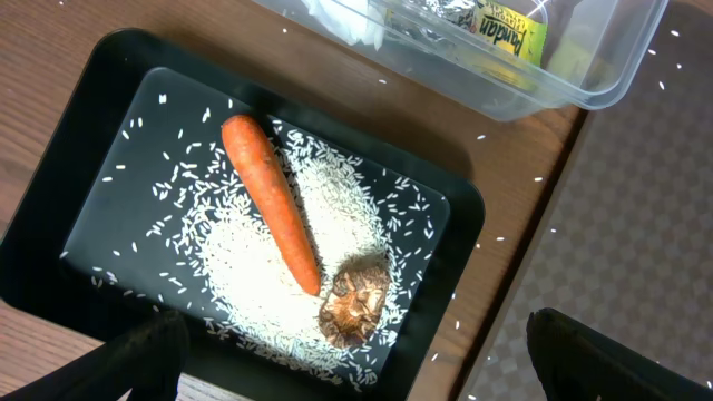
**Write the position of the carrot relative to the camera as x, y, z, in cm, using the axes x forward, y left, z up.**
23.8, 7.4, 3.8

